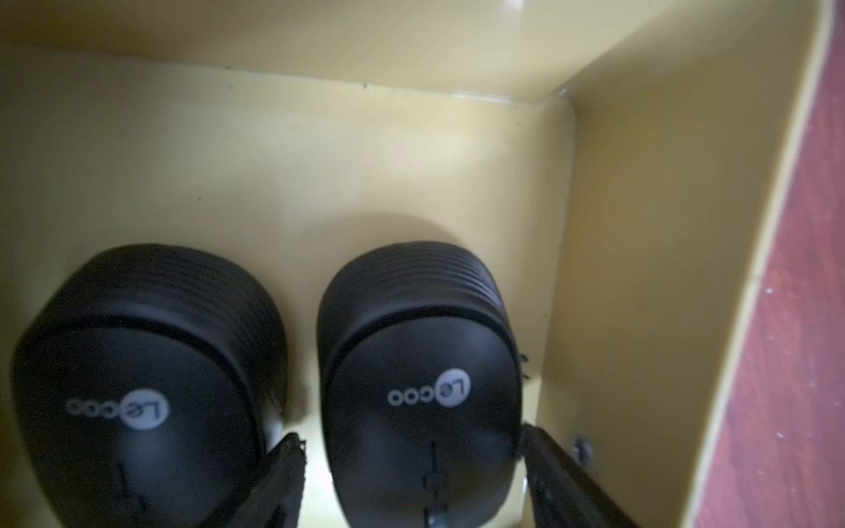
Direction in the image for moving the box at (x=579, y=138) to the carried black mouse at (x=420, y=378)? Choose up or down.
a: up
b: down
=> b
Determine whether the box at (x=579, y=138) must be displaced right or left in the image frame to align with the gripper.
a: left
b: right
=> a
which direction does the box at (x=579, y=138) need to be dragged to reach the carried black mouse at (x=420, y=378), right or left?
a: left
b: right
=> a
